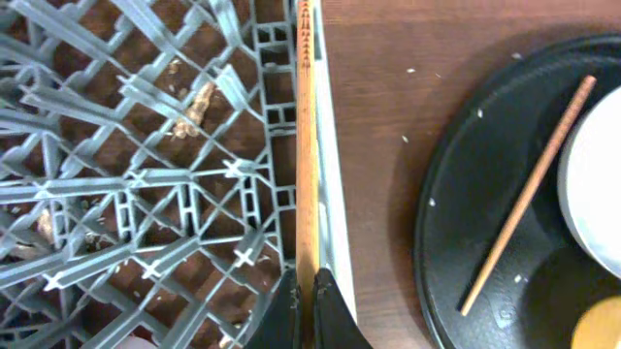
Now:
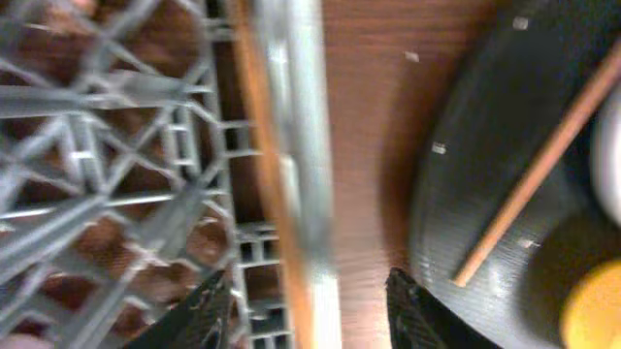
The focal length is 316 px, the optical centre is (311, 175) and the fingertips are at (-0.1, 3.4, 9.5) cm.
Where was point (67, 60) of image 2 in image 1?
[181, 152]
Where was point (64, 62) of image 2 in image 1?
[179, 153]
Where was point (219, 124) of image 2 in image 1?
[274, 188]
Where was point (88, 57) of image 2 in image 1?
[196, 149]
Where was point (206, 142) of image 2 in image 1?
[264, 200]
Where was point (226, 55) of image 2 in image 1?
[279, 145]
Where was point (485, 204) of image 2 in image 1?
[477, 245]
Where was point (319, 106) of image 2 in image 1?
[339, 174]
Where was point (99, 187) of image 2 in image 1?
[195, 231]
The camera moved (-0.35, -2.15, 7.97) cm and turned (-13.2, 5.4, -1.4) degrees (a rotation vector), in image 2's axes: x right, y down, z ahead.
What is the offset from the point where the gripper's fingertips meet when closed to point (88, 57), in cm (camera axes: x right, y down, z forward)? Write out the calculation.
In image 1: (196, 149)
Lens distortion: small
Corrected for the turn = (196, 149) rotated by (13.2, -5.4, 1.4) degrees = (156, 67)
Shift in x = 156 - 88 = 68 px
Pixels from centre = 156 - 311 = -155 px
Depth = (focal length × move right - pixels from centre × move ahead) / shift = (316 × (-0.35) - (-155) × 7.97) / 68 = (-110.6 - (-1235.35)) / 68 = 1124.75 / 68 = 16.5 cm
Right of the camera = (x - centre x) × depth / focal length = (88 - 311) × 16.5 / 316 = -11.6 cm
Down from the camera = (y - centre y) × depth / focal length = (57 - 175) × 16.5 / 316 = -6.2 cm
From the fingertips = (right, down, depth) - fingertips = (-11.6, -6.2, 16.5) - (-0.1, 3.4, 9.5) = (-11.5, -9.6, 7.0) cm
Between the fingers? no
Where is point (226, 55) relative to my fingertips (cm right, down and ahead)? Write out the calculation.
In image 1: (279, 145)
Lens distortion: small
Corrected for the turn = (279, 145) rotated by (13.2, -5.4, 1.4) degrees = (248, 66)
Shift in x = 248 - 226 = 22 px
Pixels from centre = 248 - 311 = -63 px
Depth = (focal length × move right - pixels from centre × move ahead) / shift = (316 × (-0.35) - (-63) × 7.97) / 22 = (-110.6 - (-502.11)) / 22 = 391.51 / 22 = 17.8 cm
Right of the camera = (x - centre x) × depth / focal length = (226 - 311) × 17.8 / 316 = -4.8 cm
Down from the camera = (y - centre y) × depth / focal length = (55 - 175) × 17.8 / 316 = -6.8 cm
From the fingertips = (right, down, depth) - fingertips = (-4.8, -6.8, 17.8) - (-0.1, 3.4, 9.5) = (-4.7, -10.2, 8.3) cm
Between the fingers? no
